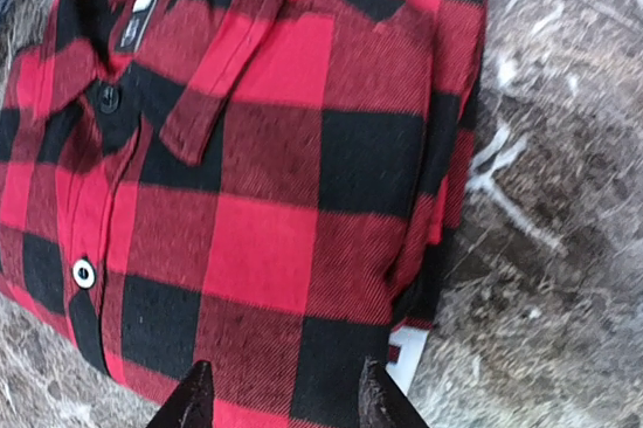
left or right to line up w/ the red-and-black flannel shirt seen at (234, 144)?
I'd say left.
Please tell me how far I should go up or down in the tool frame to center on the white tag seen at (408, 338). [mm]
Move 36 mm down.
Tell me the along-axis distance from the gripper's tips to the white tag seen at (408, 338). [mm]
Roughly 43 mm ahead of the tips.
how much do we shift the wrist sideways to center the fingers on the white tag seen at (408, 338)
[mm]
Close to 49 mm to the right.
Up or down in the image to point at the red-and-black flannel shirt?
Should be up.
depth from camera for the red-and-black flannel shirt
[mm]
Depth: 151 mm.
